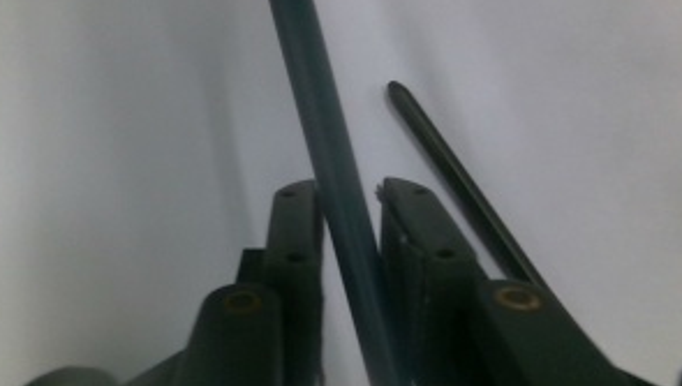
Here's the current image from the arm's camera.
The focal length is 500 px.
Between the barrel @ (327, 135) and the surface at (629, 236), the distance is 135 millimetres.
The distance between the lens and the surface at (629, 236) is 176 millimetres.
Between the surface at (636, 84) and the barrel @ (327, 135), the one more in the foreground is the barrel @ (327, 135).
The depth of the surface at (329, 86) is 87 millimetres.
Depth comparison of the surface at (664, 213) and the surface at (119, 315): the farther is the surface at (664, 213).
